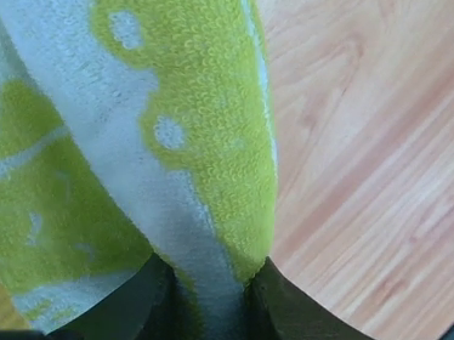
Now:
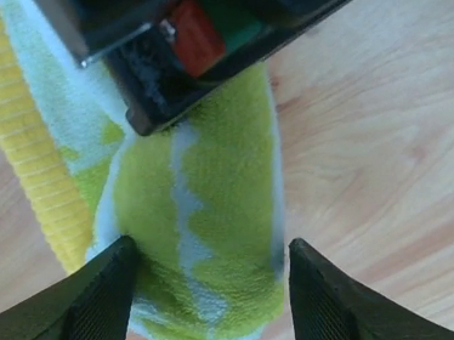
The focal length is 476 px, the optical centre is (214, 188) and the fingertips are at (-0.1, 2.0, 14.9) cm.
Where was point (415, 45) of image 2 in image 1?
[289, 19]
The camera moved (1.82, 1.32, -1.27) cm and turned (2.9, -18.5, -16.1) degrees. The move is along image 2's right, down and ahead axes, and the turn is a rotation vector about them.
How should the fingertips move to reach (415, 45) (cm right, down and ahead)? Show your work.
Same point in image 1: (289, 19)
Lens distortion: small
Corrected for the turn = (289, 19) rotated by (-2.9, 18.5, 16.1) degrees = (505, 79)
Disparity in x = 505 − 415 = 90 px
Pixels from centre = 505 − 214 = 291 px
Depth = (focal length × move right − pixels from centre × move ahead) / disparity = (476 × 1.82 − 291 × (-1.27)) / 90 = (866.32 − (-369.57)) / 90 = 1235.89 / 90 = 13.7 cm
Right of the camera = (x − centre x) × depth / focal length = (415 − 214) × 13.7 / 476 = 5.8 cm
Down from the camera = (y − centre y) × depth / focal length = (45 − 188) × 13.7 / 476 = -4.1 cm
Offset = (right, down, depth) − fingertips = (5.8, -4.1, 13.7) − (-0.1, 2.0, 14.9) = (5.9, -6.1, -1.2) cm
Is that point where the fingertips would close? no
